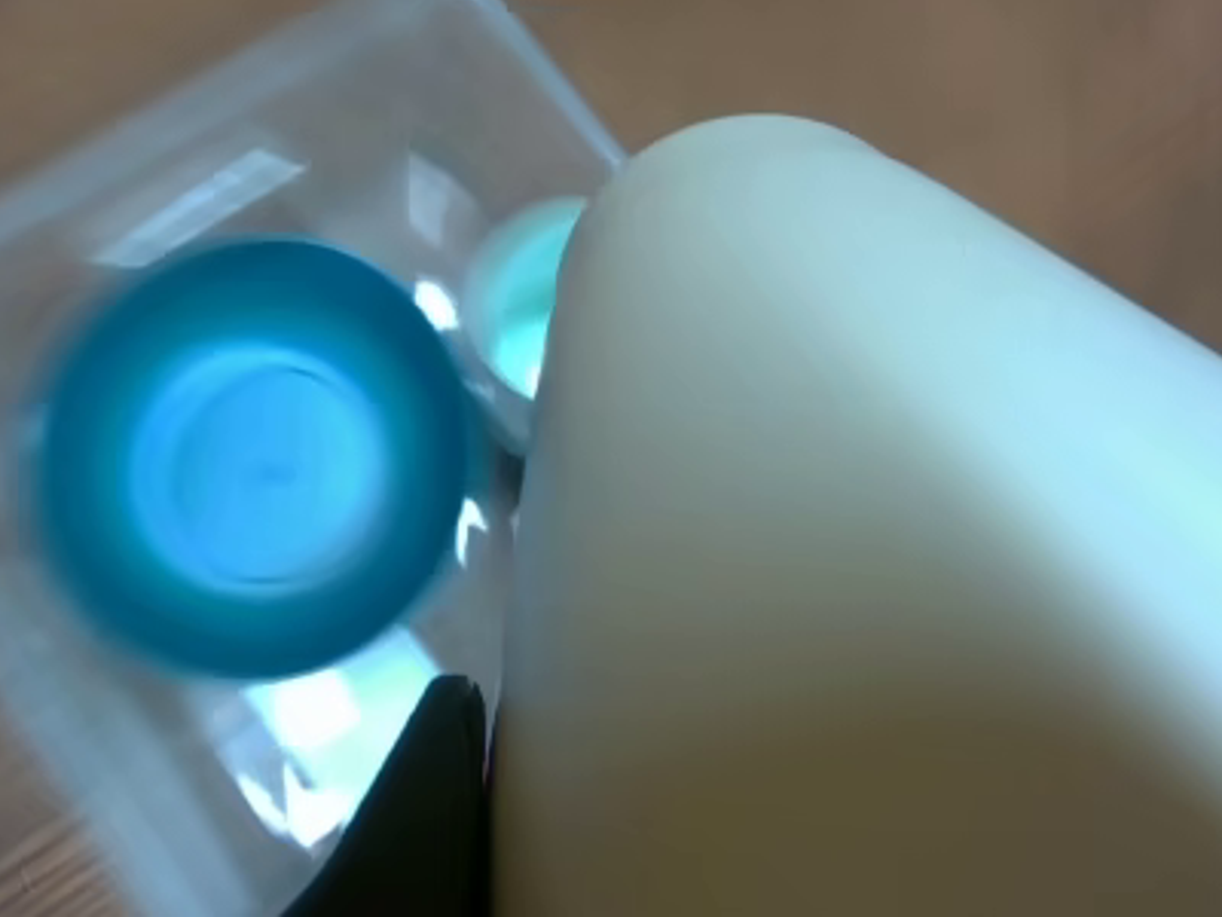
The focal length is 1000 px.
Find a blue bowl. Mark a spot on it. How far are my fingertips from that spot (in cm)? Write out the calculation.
Where the fingertips would meet: at (503, 721), depth ≈ 9.5 cm
Blue bowl: at (258, 432), depth ≈ 43.1 cm
Forward = object depth - fingertip depth = 43.1 - 9.5 = 33.6 cm
Right of the fingertips ≈ -11.0 cm
Down from the fingertips ≈ -0.7 cm
Distance = √(forward² + right² + down²) = √(33.6² + (-11.0)² + (-0.7)²) = 35.4 cm
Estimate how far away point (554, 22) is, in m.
0.540
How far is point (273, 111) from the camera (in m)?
0.507
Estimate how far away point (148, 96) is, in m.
0.503
